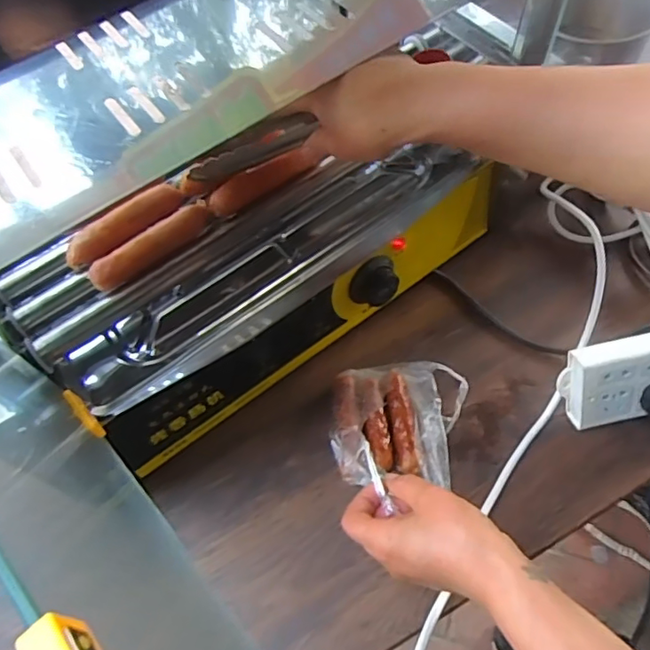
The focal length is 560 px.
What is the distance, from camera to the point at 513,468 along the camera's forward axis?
1.794ft

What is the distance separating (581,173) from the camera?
350 millimetres

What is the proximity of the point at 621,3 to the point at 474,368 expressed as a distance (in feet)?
1.655

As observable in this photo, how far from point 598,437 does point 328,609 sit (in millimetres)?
307

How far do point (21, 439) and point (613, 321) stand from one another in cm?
60.1

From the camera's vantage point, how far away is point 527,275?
2.120ft

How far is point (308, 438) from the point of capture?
1.872ft

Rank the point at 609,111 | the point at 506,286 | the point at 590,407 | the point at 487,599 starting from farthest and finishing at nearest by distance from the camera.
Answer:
the point at 506,286 → the point at 590,407 → the point at 487,599 → the point at 609,111

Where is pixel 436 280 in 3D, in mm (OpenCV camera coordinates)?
(129, -52, 647)

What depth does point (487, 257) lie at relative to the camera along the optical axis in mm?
654

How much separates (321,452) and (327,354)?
0.105 metres

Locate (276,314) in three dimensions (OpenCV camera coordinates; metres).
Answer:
(-0.043, -0.009, 0.503)

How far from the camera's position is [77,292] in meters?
0.464

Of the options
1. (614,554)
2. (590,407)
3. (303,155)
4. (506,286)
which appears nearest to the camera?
(303,155)

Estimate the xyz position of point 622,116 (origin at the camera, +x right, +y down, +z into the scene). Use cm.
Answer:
(17.0, -11.9, 32.0)

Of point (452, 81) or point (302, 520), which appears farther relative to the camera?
point (302, 520)

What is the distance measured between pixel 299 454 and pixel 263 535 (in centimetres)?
8.4

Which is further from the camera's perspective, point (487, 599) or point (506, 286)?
point (506, 286)

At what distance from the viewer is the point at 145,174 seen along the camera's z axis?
0.490 meters

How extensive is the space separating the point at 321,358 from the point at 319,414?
6.2 cm

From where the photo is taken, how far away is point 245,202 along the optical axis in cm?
48.3

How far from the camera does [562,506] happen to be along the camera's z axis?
0.535m

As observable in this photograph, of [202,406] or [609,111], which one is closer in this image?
[609,111]
